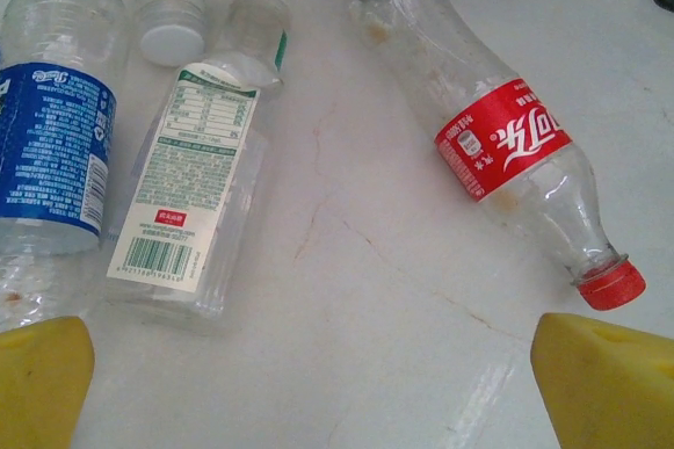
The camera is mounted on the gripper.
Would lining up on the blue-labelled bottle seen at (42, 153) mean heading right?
no

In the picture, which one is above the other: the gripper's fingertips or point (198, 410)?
the gripper's fingertips

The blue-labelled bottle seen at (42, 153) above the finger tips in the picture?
yes

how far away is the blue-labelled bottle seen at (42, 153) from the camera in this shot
about 19.5cm

